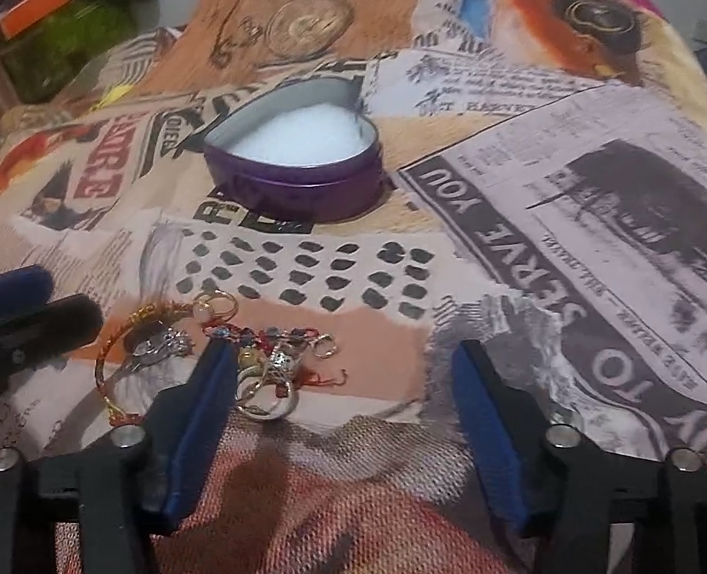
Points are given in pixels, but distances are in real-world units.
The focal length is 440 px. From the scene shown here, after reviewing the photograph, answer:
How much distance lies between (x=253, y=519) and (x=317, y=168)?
15.4 cm

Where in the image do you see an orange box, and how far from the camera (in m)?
[38, 3], 1.002 m

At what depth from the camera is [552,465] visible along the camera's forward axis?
0.07 metres

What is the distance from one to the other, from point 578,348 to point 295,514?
11.2 centimetres

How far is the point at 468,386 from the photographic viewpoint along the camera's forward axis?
0.10 meters

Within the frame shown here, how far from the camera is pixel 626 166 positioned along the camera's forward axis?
210mm

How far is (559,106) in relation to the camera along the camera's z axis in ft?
0.85

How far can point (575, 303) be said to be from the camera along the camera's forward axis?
0.16 metres

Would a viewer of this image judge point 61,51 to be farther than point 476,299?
Yes

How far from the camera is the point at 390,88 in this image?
0.29 metres

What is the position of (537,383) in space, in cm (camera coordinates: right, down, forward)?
(6.4, 3.5, 14.5)

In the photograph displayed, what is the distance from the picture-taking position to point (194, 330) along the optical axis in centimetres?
17.7

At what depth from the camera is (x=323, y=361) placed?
0.549 ft

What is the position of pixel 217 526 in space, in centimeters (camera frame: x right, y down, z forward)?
(-3.7, 6.9, 10.9)

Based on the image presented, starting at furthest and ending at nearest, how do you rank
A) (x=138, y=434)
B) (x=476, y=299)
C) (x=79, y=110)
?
(x=79, y=110) > (x=476, y=299) > (x=138, y=434)

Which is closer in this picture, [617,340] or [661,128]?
[617,340]

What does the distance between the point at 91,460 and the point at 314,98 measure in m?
0.25

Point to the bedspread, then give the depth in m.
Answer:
[606, 211], 0.192 m

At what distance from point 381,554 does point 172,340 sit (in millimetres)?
119
